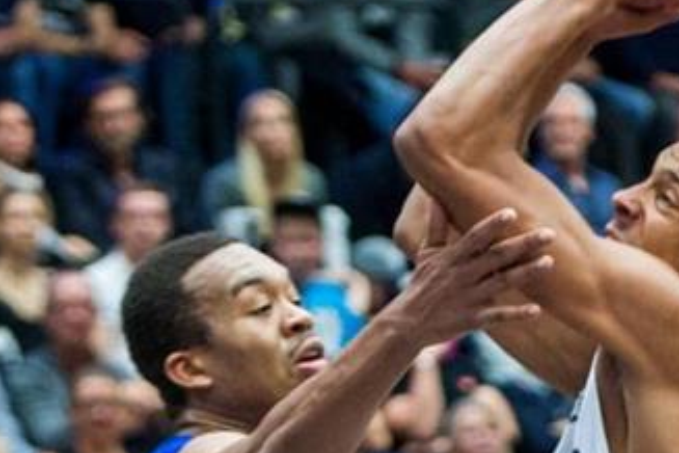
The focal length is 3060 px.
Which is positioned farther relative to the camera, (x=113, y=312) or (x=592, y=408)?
(x=113, y=312)

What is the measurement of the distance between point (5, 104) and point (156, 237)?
0.80 m

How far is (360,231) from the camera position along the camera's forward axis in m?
11.2

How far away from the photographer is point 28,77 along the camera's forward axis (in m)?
11.3

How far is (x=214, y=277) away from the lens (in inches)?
219

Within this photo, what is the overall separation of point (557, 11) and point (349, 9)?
713 centimetres

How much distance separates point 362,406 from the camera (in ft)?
15.8

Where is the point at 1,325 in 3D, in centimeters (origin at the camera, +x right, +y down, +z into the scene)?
(-111, 32, 1010)

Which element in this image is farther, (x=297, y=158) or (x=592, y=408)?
(x=297, y=158)

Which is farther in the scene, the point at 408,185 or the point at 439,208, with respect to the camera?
the point at 408,185

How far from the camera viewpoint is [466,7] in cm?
1214

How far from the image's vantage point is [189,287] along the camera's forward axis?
555cm

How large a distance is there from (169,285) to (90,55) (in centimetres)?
590

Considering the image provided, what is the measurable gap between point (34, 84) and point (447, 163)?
6653 mm

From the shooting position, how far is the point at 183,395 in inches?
219

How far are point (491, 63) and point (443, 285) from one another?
378 mm

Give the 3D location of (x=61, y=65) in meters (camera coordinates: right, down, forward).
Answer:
(-1.03, -0.59, 11.37)

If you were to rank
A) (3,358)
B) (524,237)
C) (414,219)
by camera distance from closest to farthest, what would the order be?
(524,237)
(414,219)
(3,358)

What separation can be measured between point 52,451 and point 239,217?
1539mm

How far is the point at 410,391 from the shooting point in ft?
33.2

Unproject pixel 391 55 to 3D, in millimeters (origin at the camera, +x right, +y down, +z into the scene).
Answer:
(201, -662, 11848)

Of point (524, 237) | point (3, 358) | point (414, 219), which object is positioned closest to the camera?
point (524, 237)

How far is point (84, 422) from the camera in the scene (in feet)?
30.6
